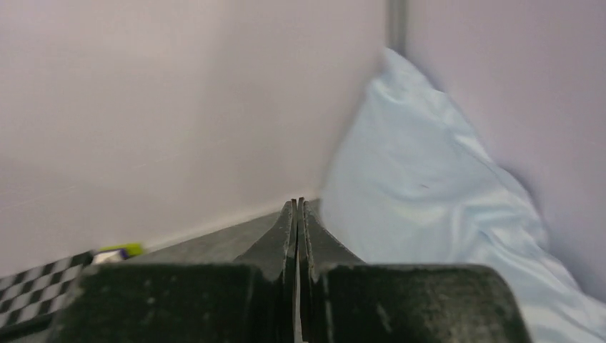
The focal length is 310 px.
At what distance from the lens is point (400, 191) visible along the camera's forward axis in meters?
0.45

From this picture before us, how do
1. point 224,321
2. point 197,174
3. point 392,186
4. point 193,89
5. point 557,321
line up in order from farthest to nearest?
point 197,174 > point 193,89 > point 392,186 > point 557,321 > point 224,321

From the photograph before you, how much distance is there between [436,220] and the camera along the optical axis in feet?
1.33

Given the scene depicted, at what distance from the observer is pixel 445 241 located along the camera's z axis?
0.39m

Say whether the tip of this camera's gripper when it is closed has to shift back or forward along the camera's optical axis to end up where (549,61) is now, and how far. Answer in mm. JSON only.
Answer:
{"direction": "forward", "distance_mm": 133}

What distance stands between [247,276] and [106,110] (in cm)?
62.9

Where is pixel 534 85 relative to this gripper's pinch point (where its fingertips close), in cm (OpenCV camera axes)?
(23.5, -10.4, 15.7)

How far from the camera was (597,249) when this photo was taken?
11.55 inches

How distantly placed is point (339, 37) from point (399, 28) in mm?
109

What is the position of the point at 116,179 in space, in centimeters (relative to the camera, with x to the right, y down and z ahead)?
(-39.0, 1.3, 64.6)

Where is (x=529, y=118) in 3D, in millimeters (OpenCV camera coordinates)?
(241, -58, 324)

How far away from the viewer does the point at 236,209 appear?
78.2cm

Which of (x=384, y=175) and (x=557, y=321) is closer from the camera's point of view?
(x=557, y=321)

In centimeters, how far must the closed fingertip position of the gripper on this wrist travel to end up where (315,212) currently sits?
61.9

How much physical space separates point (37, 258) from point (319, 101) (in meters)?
0.78

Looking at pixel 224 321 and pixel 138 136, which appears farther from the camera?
pixel 138 136

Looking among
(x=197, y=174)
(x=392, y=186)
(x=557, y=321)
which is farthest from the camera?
(x=197, y=174)

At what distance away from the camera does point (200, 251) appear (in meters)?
0.75

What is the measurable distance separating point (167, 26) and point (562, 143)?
0.54m

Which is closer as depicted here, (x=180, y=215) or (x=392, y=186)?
(x=392, y=186)

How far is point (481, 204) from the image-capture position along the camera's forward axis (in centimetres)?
39.2

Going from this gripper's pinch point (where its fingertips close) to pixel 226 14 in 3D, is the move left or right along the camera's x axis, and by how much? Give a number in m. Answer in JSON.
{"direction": "left", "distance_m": 0.117}

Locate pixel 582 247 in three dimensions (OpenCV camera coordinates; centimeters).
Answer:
(28.3, 7.6, 31.0)

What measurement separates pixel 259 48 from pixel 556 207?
1.558 ft

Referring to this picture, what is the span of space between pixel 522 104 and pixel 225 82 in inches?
17.72

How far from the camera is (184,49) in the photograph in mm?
509

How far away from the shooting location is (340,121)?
670mm
